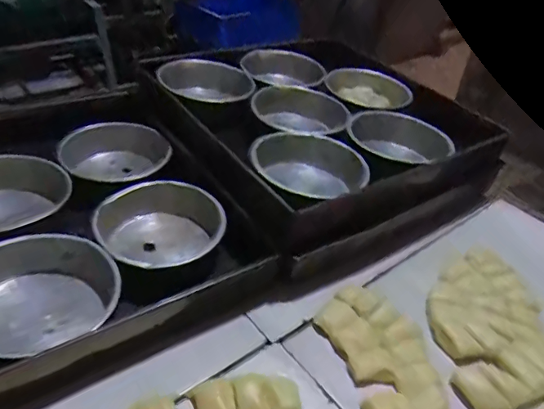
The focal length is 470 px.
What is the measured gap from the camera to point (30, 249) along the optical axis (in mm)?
523

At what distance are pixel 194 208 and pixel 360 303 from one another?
10.83 inches

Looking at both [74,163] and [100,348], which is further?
[74,163]

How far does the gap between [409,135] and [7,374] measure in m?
0.735

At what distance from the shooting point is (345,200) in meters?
0.555

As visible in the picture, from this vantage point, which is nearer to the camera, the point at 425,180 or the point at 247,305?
the point at 247,305

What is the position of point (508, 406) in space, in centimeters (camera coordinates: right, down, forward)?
(24.7, 21.0, 48.6)

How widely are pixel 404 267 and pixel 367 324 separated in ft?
0.468

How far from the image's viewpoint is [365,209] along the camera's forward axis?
1.903 ft

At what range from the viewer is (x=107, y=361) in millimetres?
458

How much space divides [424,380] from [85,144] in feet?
1.929

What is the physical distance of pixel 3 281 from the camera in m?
0.522

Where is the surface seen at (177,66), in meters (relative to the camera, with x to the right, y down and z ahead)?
(-0.160, -0.234, 0.792)

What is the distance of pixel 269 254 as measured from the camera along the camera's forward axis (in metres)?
0.531

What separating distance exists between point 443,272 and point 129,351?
40.8 cm

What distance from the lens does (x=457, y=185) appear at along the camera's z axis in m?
0.699

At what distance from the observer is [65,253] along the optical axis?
0.543 metres

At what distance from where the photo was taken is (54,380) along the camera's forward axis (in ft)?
1.415

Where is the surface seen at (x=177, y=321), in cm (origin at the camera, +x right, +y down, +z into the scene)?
(-10.0, 12.3, 49.2)

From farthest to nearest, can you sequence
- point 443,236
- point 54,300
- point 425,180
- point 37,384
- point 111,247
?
point 443,236 > point 425,180 > point 111,247 > point 54,300 > point 37,384

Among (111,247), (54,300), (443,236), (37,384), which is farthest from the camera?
(443,236)

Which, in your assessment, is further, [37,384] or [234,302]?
[234,302]

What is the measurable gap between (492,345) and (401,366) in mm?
119
